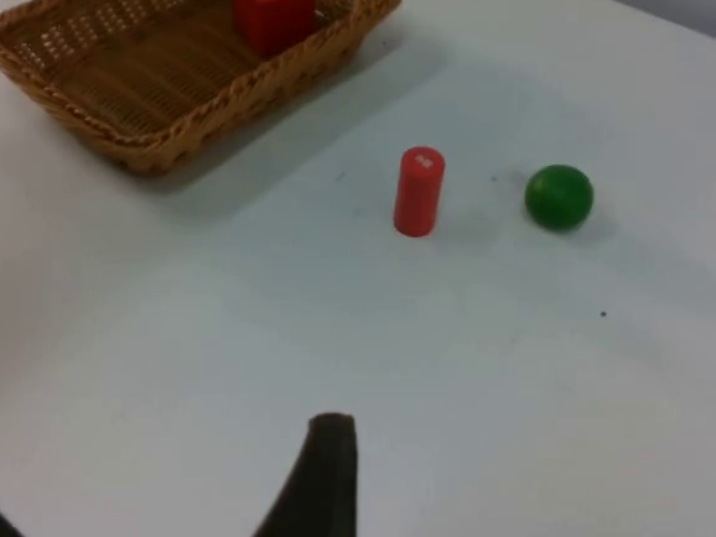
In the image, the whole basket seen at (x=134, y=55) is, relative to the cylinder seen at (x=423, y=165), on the left.
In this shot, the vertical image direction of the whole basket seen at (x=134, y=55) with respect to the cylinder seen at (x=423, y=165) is up.
